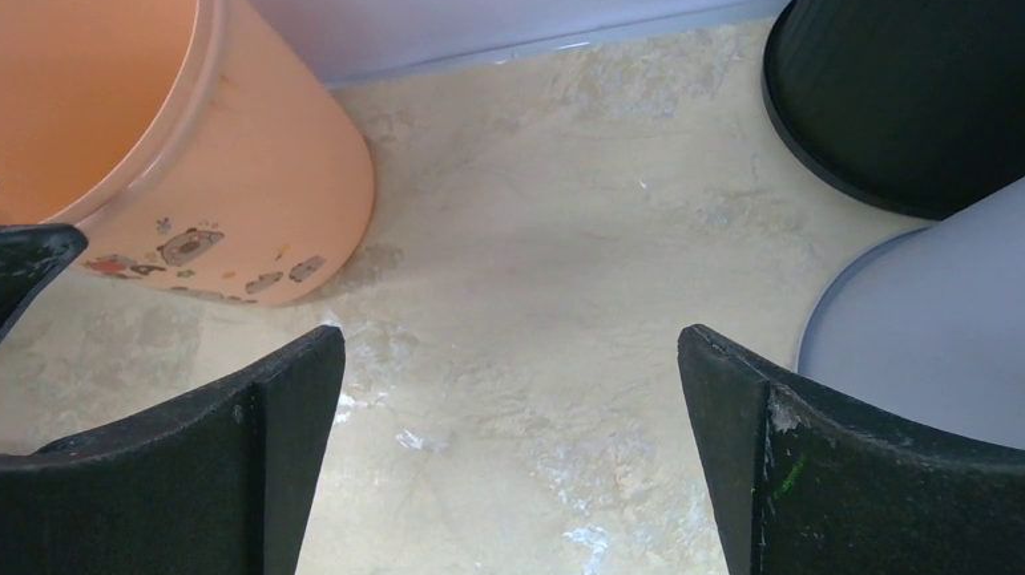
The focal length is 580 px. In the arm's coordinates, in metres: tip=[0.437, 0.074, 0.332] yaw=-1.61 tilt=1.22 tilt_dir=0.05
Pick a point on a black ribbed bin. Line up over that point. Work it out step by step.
Black ribbed bin: at (917, 48)
Where the gripper would land: (614, 418)
Gap right in the picture ≈ 0.195 m
Gap up in the picture ≈ 0.189 m
Picture right, in the arm's axes = (cos(yaw), sin(yaw)) = (cos(-1.61), sin(-1.61)) = (-0.039, -0.999)
Picture up, in the arm's axes = (-sin(yaw), cos(yaw)) = (0.999, -0.039)
Move = gap right × picture right + gap up × picture up = 0.195 × (-0.039, -0.999) + 0.189 × (0.999, -0.039) = (0.181, -0.202) m
Goal = tip + move = (0.437, 0.074) + (0.181, -0.202) = (0.618, -0.128) m
Length of the move = √(0.181² + (-0.202)²) = 0.271 m
Lined up to begin with (within 0.02 m)? 0.271 ≥ 0.02, so no
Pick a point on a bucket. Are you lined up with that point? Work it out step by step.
Bucket: at (174, 126)
Where the gripper would land: (614, 418)
Gap right in the picture ≈ -0.198 m
Gap up in the picture ≈ 0.135 m
Picture right, in the arm's axes = (cos(yaw), sin(yaw)) = (cos(-1.61), sin(-1.61)) = (-0.039, -0.999)
Picture up, in the arm's axes = (-sin(yaw), cos(yaw)) = (0.999, -0.039)
Move = gap right × picture right + gap up × picture up = -0.198 × (-0.039, -0.999) + 0.135 × (0.999, -0.039) = (0.143, 0.193) m
Goal = tip + move = (0.437, 0.074) + (0.143, 0.193) = (0.580, 0.267) m
Length of the move = √(0.143² + 0.193²) = 0.240 m
Lined up (within 0.02 m)? 0.240 ≥ 0.02, so no
